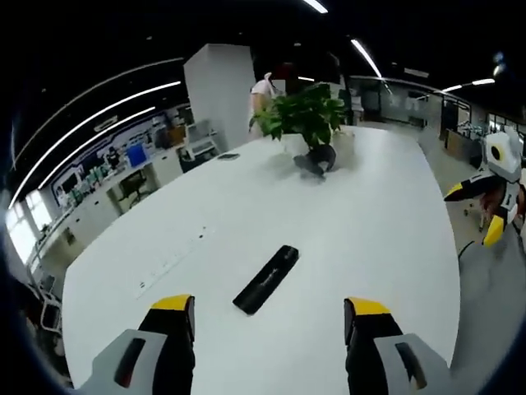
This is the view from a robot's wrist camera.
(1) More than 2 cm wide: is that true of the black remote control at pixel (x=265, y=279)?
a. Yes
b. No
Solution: a
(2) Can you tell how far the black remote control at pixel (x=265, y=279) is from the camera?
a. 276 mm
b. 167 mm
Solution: a
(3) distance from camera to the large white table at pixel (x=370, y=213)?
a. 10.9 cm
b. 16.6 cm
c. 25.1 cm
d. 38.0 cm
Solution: d
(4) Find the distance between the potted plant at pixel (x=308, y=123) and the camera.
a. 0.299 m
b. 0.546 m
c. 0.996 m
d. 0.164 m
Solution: b
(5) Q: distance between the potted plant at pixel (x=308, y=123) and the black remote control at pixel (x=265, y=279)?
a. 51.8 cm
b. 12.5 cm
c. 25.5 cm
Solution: a
